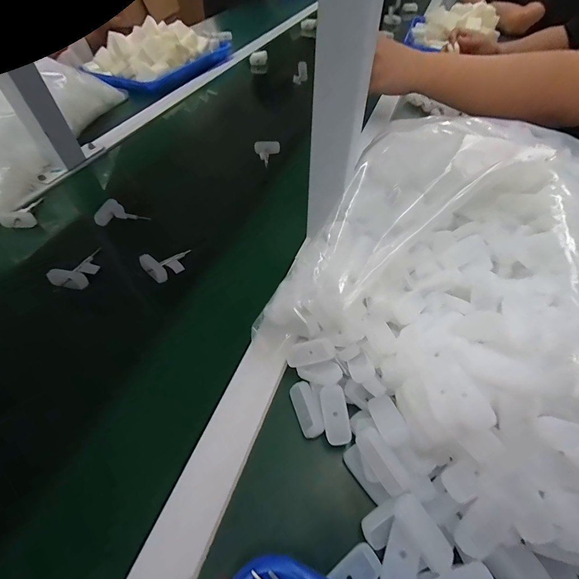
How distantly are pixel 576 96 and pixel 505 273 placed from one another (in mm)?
363

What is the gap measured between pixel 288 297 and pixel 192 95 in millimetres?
763

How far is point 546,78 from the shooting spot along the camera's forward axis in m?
0.45

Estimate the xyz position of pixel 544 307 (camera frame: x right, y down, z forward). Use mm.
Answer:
(190, 14, 232)

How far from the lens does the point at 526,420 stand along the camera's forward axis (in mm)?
195

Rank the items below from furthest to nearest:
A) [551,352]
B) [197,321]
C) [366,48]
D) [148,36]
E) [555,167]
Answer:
[148,36], [197,321], [555,167], [366,48], [551,352]

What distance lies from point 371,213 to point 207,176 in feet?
2.16

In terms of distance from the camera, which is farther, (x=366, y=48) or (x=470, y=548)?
(x=366, y=48)

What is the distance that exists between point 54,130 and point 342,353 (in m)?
0.52

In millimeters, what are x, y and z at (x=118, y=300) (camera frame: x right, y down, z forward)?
(-273, 17, 496)

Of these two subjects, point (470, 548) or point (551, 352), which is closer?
point (470, 548)

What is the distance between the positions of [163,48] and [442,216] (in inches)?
28.74

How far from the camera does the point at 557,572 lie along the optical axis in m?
0.19

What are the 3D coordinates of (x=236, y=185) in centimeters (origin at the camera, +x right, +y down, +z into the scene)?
(-15.7, -30.9, 92.1)

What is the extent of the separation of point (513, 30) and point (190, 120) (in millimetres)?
970

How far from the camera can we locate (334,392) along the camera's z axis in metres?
0.25

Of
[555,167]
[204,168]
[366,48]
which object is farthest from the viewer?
[204,168]

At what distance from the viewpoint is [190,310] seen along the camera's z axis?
0.58 m

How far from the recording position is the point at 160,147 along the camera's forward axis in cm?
79.7

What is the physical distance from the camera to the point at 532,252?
0.930 feet

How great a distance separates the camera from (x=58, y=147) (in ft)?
1.52

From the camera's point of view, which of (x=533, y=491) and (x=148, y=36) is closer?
(x=533, y=491)

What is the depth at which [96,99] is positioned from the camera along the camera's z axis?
0.57 m
